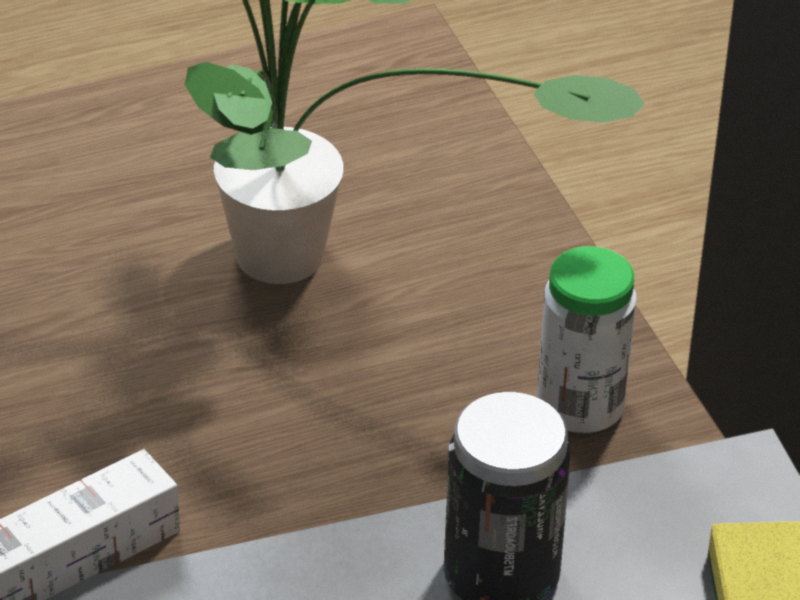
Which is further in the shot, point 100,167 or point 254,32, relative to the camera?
point 100,167

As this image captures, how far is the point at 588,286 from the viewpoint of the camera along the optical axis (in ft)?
5.849

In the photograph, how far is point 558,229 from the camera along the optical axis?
2012 millimetres

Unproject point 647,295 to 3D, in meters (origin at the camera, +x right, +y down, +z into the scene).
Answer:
(0.264, -0.005, 2.930)

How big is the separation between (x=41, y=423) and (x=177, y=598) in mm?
185

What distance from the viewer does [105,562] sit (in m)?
1.756

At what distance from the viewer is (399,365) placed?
6.247 ft

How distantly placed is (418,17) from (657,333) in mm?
780

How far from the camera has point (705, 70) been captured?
3.218 m

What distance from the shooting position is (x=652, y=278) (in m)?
2.950

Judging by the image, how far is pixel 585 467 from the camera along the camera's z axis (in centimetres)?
183.6

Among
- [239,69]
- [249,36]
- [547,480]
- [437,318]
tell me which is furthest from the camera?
[249,36]

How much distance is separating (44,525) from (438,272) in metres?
0.388

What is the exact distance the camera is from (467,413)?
168.3 centimetres

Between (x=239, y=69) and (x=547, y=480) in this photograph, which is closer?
(x=547, y=480)

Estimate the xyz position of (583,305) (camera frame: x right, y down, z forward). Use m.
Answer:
(0.118, 0.004, 1.776)

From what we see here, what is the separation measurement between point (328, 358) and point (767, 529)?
33.9 cm

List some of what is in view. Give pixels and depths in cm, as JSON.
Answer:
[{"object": "jar", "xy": [587, 337], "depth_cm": 179.1}]
